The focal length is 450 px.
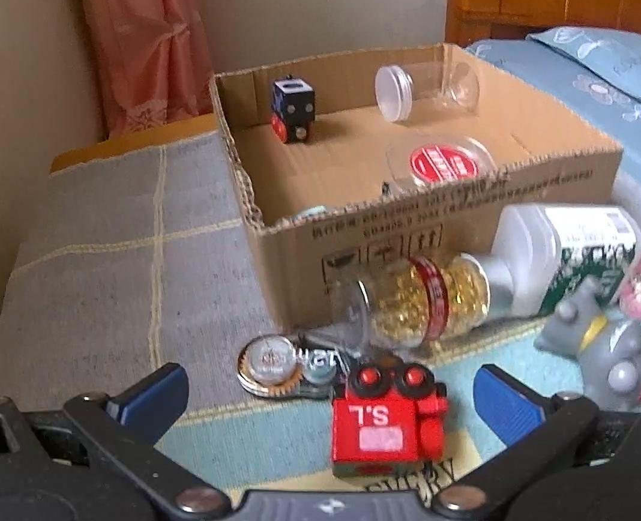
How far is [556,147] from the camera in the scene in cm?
31.4

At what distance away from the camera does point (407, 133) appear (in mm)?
394

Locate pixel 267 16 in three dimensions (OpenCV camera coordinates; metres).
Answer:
(-0.145, -0.657, 1.073)

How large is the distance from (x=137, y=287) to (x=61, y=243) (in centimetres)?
9.6

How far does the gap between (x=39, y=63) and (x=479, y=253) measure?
640 mm

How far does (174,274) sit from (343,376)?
138mm

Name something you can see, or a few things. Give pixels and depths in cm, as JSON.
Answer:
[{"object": "red toy train", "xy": [388, 427], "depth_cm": 17.8}, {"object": "grey figurine", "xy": [607, 346], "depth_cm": 18.7}, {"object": "cardboard box", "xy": [463, 231], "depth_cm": 24.0}, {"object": "black-and-blue cube toy", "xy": [293, 108], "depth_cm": 35.5}, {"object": "white bottle", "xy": [565, 249], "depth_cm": 20.7}, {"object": "grey checked blanket", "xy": [108, 268], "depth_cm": 29.4}]

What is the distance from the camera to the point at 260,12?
3.483ft

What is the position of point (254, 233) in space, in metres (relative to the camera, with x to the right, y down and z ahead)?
(-0.029, -0.012, 0.199)

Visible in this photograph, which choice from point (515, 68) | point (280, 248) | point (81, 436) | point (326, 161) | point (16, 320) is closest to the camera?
point (81, 436)

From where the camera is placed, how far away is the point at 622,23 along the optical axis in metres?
1.071

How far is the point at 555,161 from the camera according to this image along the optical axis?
0.230 meters

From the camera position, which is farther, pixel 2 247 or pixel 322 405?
pixel 2 247

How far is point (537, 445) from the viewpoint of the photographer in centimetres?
7.3

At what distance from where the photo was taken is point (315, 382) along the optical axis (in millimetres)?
220

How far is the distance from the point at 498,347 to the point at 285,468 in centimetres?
13.4

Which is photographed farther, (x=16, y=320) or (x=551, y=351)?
(x=16, y=320)

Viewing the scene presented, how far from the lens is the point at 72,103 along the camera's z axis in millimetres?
668
